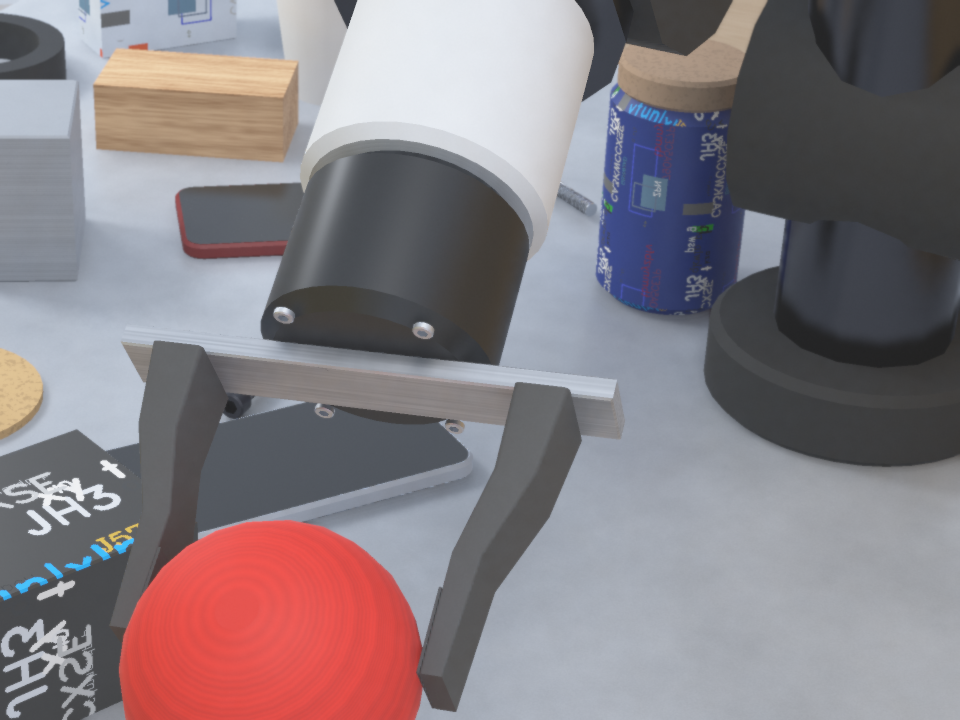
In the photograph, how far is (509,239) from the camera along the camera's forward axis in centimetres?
49.7

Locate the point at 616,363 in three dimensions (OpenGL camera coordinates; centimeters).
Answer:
(6.3, -0.2, -95.1)

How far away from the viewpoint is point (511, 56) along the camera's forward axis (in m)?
0.508

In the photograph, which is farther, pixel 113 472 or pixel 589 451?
pixel 589 451

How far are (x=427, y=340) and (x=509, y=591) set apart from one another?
0.327m

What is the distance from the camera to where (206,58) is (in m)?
1.162

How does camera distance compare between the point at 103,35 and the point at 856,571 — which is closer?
the point at 856,571

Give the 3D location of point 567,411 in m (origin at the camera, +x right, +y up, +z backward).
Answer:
(0.020, -0.012, -0.470)

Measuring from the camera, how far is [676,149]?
0.948 metres

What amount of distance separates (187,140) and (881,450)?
449 millimetres

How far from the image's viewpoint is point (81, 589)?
26.99 inches

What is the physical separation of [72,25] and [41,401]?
0.478 metres

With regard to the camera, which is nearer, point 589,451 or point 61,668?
point 61,668

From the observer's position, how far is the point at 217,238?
102.8cm

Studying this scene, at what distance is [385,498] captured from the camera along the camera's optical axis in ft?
2.752

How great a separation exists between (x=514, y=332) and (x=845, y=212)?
0.187 m

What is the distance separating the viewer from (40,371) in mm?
920
